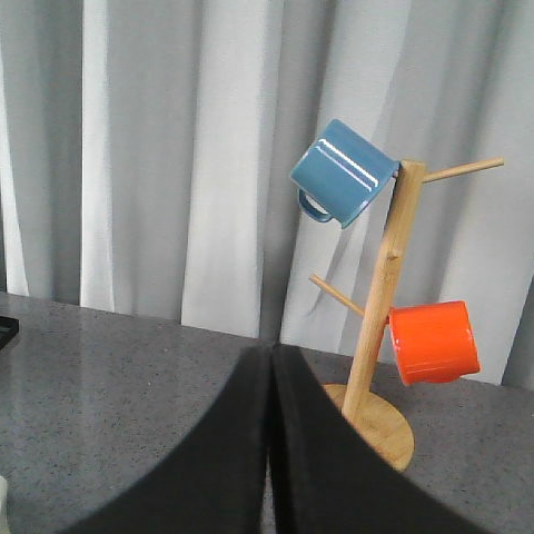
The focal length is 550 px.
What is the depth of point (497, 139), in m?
0.569
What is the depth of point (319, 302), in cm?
68.0
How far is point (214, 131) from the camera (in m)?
0.610
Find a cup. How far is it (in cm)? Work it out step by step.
Location: (340, 172)
Edges: (306, 151), (369, 202)
Apparent size = sqrt((369 - 306)^2 + (202 - 151)^2) = 81 px
Physical size: about 6.6 cm
Distance = focal length * physical size / apparent size = 550 * 6.6 / 81 = 44.8 cm
